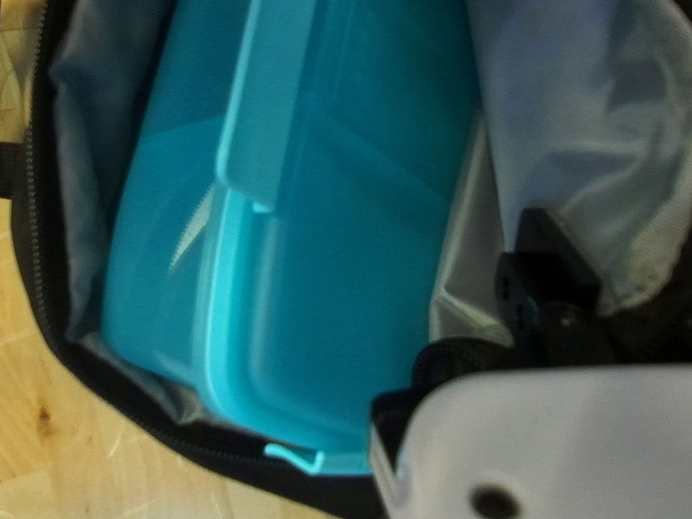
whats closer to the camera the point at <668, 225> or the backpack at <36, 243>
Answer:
The point at <668, 225>
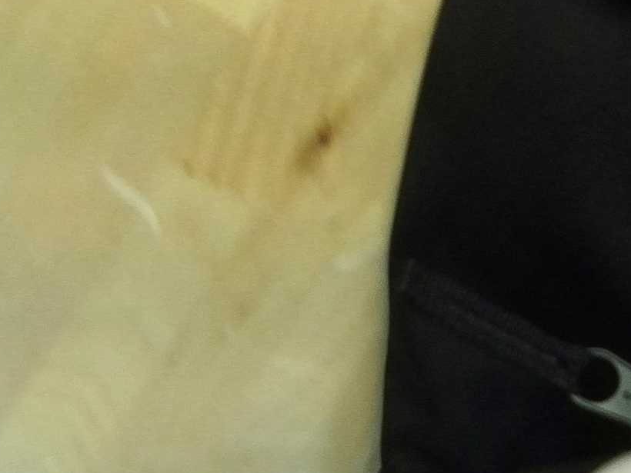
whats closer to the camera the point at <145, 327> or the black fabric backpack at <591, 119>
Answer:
The black fabric backpack at <591, 119>
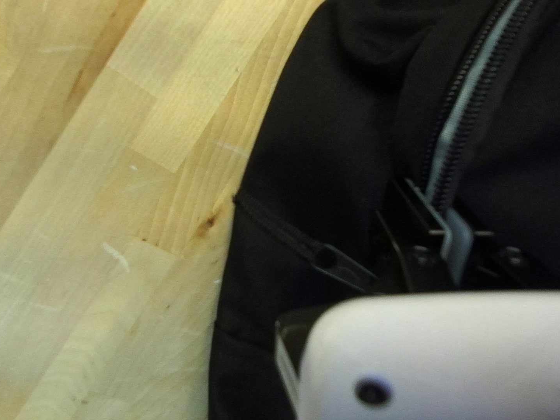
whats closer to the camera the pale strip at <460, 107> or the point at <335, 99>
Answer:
The pale strip at <460, 107>
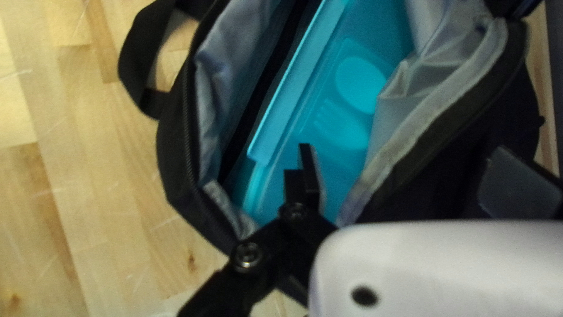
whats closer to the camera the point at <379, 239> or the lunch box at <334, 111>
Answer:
The point at <379, 239>
